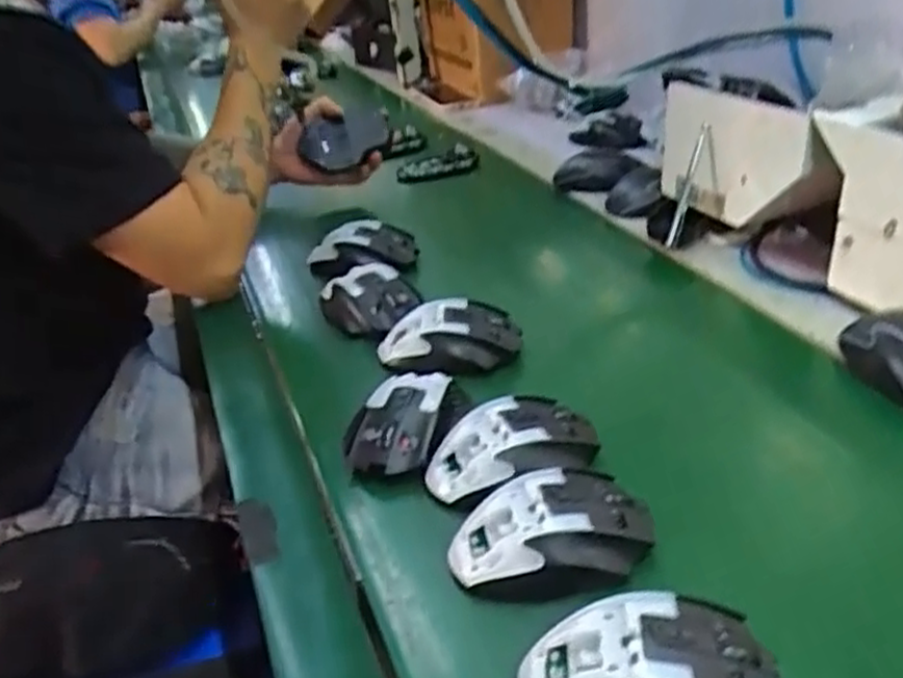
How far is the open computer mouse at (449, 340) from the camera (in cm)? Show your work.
Edges: (377, 346), (522, 346)
Physical size ≈ 12.1 cm
Size in pixels = 522 - 377 = 145 px
Focal length ≈ 790 px
Distance = focal length * physical size / size in pixels = 790 * 12.1 / 145 = 65.9 cm
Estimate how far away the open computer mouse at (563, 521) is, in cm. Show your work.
Edges: (448, 546), (653, 530)
Physical size ≈ 11.9 cm
Size in pixels = sqrt((653 - 448)^2 + (546 - 530)^2) = 206 px
Distance = focal length * physical size / size in pixels = 790 * 11.9 / 206 = 45.6 cm
